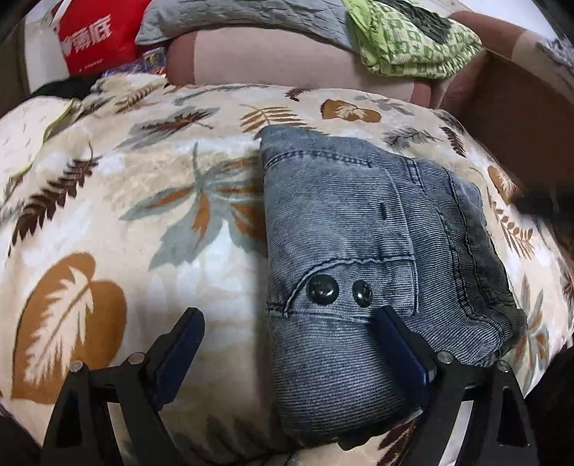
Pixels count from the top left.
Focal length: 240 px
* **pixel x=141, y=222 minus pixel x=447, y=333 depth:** 3 inches.
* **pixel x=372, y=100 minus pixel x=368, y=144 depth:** 12 inches.
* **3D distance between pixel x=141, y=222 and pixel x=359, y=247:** 7 inches.
